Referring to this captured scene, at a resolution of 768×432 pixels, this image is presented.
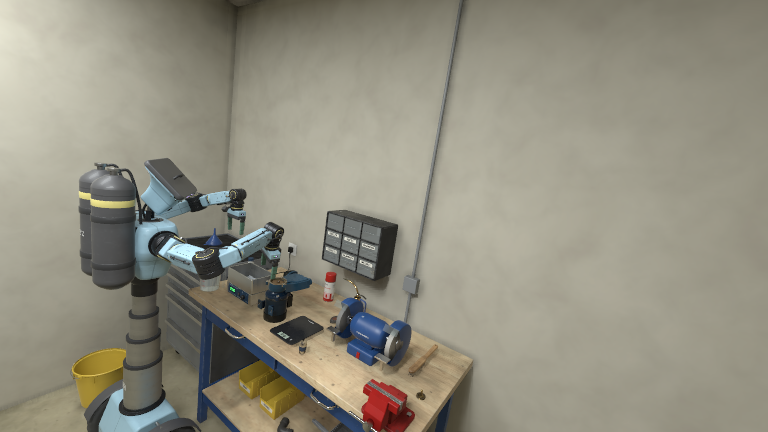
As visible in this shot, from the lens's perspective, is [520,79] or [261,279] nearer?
[520,79]

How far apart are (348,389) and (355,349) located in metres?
0.202

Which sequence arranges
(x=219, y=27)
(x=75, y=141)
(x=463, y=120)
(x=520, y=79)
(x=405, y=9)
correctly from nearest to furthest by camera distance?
(x=520, y=79)
(x=463, y=120)
(x=405, y=9)
(x=75, y=141)
(x=219, y=27)

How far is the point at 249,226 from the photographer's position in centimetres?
255.3

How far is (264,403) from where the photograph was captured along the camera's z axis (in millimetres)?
1832

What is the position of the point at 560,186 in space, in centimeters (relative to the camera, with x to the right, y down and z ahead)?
(73.3, -12.2, 129.5)

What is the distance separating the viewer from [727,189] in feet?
3.372

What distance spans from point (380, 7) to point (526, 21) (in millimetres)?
809

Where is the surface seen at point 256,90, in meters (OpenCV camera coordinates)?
(-0.975, -0.960, 2.386)

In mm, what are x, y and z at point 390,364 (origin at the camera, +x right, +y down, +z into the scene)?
(27, 625, 1313)

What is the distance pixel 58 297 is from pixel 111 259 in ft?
3.924

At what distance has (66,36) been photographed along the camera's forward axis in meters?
1.748

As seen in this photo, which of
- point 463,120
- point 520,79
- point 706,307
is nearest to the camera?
point 706,307

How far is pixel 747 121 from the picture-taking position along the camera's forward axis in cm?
99.4

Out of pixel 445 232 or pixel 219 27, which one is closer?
pixel 445 232

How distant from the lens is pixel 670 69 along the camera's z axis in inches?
42.75

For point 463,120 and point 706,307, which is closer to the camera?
point 706,307

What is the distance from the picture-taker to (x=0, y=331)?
179.2 cm

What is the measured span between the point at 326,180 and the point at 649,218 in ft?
5.365

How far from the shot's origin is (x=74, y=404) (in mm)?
1978

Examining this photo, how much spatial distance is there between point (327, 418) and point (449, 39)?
2198mm

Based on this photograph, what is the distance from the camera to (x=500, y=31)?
1.386m

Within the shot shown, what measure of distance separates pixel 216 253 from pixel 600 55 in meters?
1.643
